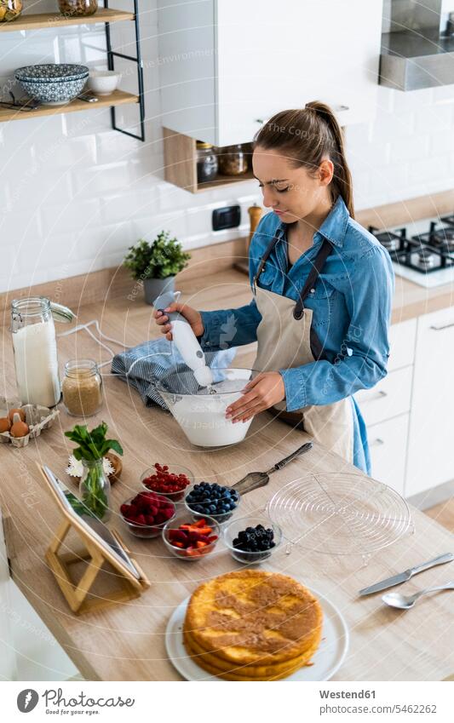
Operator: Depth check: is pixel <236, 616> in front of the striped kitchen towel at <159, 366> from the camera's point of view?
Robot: Yes.
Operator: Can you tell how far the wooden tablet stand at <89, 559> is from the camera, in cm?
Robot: 264.0 cm.
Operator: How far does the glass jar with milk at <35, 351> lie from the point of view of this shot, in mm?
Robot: 3074 mm.
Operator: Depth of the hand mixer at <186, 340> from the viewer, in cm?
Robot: 299.6 cm.
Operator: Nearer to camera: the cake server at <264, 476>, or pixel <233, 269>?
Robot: The cake server at <264, 476>.
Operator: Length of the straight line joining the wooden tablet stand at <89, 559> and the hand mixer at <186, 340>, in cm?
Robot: 59.5 cm.
